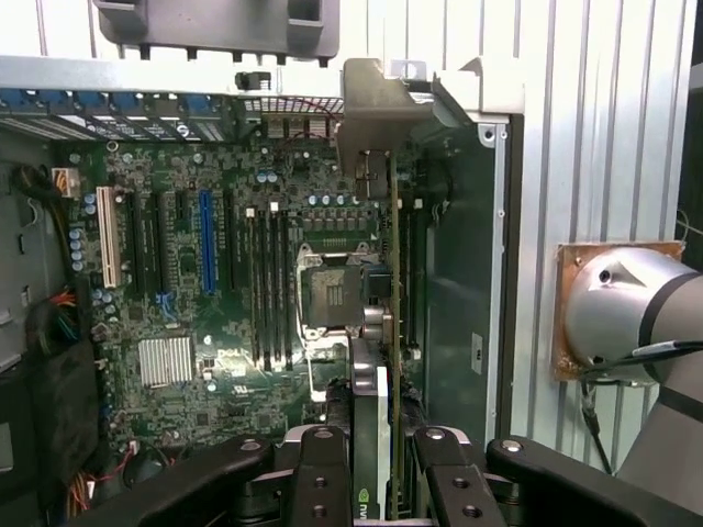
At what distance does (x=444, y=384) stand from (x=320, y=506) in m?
0.345

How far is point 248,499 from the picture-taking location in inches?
3.61

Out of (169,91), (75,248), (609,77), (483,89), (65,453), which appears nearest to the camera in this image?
(169,91)

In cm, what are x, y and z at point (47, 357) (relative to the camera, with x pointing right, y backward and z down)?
(-21.8, -30.8, 6.4)

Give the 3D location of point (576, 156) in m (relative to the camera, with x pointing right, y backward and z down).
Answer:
(0.248, -0.473, -0.123)

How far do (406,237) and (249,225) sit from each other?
0.150 metres

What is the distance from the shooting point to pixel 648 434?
0.333 meters

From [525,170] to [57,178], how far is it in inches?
17.32

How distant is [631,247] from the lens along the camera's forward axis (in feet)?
1.568

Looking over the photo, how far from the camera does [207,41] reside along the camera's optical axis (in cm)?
38.6

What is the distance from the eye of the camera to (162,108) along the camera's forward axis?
27.4 centimetres

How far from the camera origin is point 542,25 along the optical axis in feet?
1.461

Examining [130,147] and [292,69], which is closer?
[292,69]

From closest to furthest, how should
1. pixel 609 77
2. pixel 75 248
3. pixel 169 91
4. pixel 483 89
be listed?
pixel 169 91 → pixel 483 89 → pixel 75 248 → pixel 609 77

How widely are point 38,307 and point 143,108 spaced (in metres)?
0.174

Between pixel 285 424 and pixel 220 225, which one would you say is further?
pixel 285 424

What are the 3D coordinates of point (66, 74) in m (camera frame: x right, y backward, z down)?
(-0.149, -0.224, -0.102)

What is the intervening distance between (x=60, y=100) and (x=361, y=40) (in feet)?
0.888

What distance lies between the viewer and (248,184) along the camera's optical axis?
1.288ft

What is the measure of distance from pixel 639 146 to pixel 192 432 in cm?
56.7

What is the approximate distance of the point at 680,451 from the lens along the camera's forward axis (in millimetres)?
309

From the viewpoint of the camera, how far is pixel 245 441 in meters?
0.100

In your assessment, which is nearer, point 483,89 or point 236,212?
point 483,89
